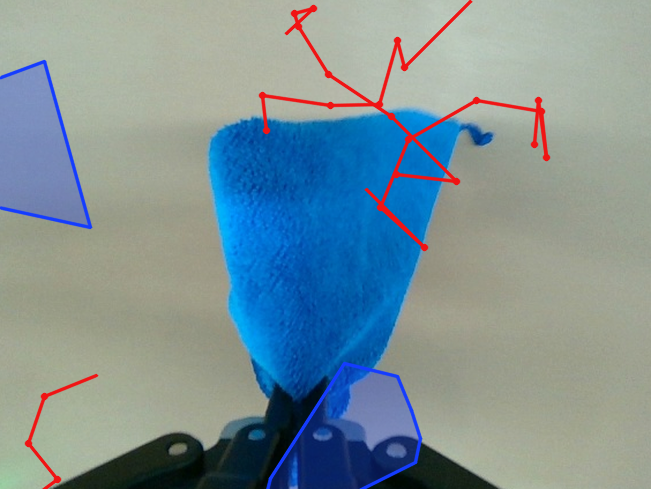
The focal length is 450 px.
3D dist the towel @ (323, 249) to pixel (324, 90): 0.284 metres.
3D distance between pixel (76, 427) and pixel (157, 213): 0.328 metres.
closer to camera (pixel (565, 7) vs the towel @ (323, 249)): The towel @ (323, 249).
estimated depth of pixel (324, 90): 0.383 metres.
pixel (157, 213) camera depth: 0.452 metres.
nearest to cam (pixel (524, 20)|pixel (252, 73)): Pixel (524, 20).
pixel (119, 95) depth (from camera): 0.417 metres.
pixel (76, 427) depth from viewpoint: 0.575 metres.
